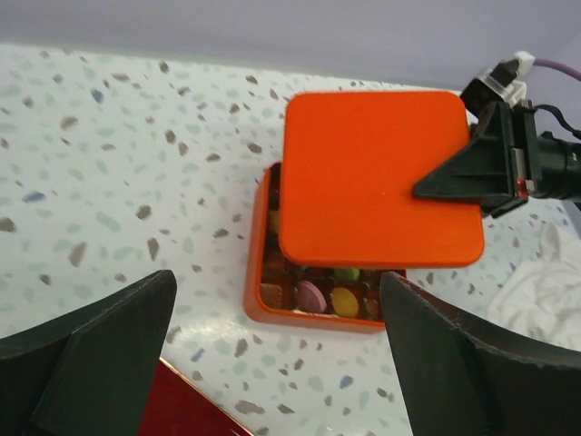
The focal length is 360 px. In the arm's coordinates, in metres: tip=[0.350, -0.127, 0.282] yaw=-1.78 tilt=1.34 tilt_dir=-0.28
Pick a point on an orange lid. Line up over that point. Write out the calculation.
Orange lid: at (359, 147)
Where the gripper would land: (213, 356)
Gap right in the image ≈ 0.106 m
Gap up in the image ≈ 0.174 m
Image right, in the arm's axes = (cos(yaw), sin(yaw)) = (cos(-1.78), sin(-1.78)) = (-0.208, -0.978)
Image up, in the arm's axes = (-sin(yaw), cos(yaw)) = (0.978, -0.208)
Move = gap right * image right + gap up * image up = 0.106 * (-0.208, -0.978) + 0.174 * (0.978, -0.208) = (0.148, -0.140) m
New position = tip + move = (0.350, -0.127) + (0.148, -0.140) = (0.498, -0.267) m
Length of the move = sqrt(0.148^2 + (-0.140)^2) = 0.204 m
Lined up before moving (within 0.02 m)? 0.204 >= 0.02, so no
